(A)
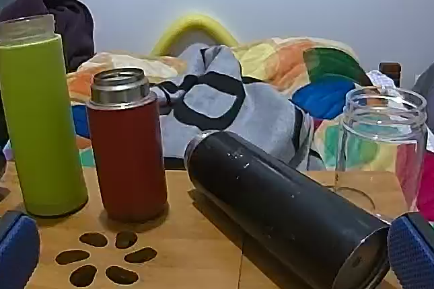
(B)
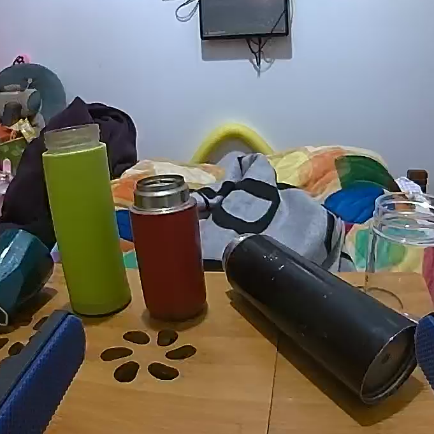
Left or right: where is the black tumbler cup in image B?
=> right
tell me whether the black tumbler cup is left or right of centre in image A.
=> right
